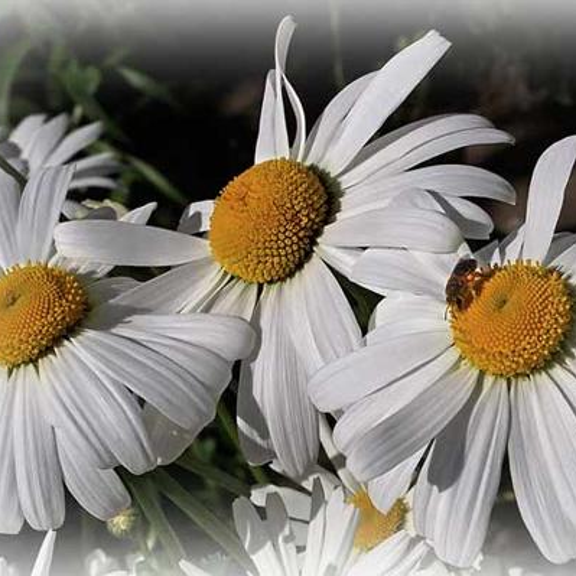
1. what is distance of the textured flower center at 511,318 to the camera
The depth of the textured flower center at 511,318 is 13.3 inches.
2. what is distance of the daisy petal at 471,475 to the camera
The depth of the daisy petal at 471,475 is 13.1 inches.
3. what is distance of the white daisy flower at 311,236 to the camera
The depth of the white daisy flower at 311,236 is 14.2 inches.
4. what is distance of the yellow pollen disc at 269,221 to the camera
The depth of the yellow pollen disc at 269,221 is 14.1 inches.
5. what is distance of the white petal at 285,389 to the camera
The depth of the white petal at 285,389 is 13.7 inches.
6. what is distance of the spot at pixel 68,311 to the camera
The depth of the spot at pixel 68,311 is 14.2 inches.
